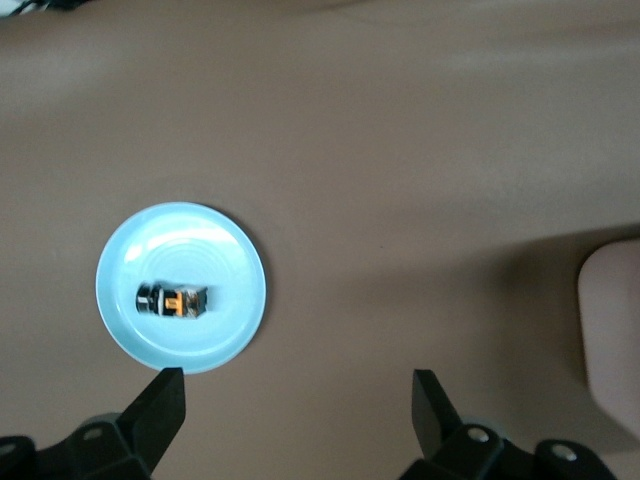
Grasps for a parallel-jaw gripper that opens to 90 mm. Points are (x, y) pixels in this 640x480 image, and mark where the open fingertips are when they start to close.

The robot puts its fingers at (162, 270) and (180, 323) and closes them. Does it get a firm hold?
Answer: Yes

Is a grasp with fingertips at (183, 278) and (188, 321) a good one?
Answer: Yes

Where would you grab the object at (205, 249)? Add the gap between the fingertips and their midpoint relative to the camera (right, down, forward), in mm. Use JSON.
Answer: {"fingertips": [[176, 272], [201, 324]], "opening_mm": 64, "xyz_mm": [-148, 60, 427]}

